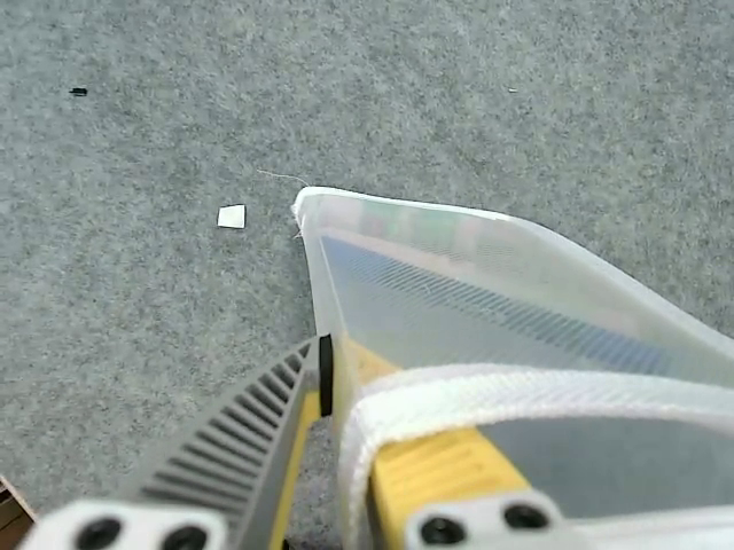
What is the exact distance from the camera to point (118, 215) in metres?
0.28

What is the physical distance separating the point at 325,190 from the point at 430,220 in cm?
6.1

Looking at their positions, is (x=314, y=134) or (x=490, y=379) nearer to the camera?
(x=490, y=379)

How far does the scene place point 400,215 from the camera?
287mm

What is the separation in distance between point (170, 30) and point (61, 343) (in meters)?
0.18

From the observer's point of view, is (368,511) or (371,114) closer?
(368,511)

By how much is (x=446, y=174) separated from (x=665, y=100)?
148mm

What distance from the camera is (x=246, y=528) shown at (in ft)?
0.24

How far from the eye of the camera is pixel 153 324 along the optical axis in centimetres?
27.9

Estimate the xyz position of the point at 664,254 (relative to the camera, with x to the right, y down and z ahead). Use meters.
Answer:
(0.186, -0.008, 0.315)

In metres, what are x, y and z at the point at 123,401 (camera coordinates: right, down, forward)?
(-0.121, 0.069, 0.274)

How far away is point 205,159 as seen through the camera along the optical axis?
0.947 feet

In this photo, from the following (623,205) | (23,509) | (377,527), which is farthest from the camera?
(623,205)

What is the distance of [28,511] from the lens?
26.4 cm

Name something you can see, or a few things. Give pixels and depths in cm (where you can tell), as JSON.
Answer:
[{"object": "white paper scrap", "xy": [231, 214], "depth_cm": 28.7}, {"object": "pouch", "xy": [482, 298]}]

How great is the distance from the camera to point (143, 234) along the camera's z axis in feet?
0.92

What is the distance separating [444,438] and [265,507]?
32 mm

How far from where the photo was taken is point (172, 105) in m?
0.29
